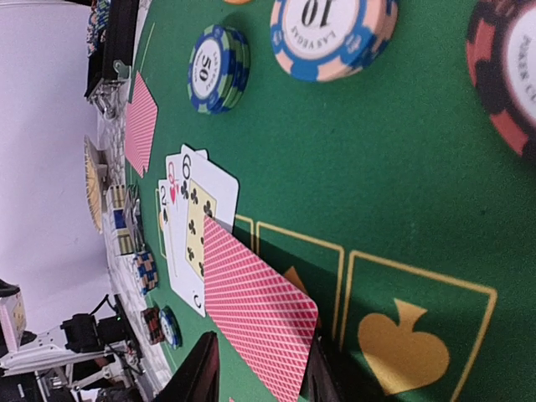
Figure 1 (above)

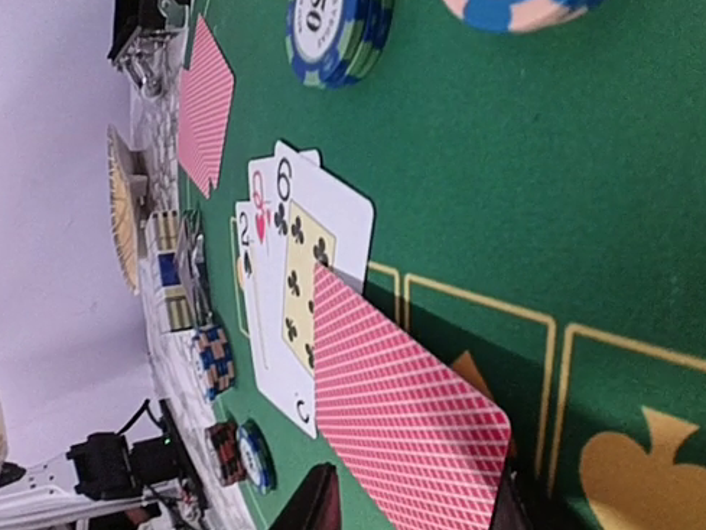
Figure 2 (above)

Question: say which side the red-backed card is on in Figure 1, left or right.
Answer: left

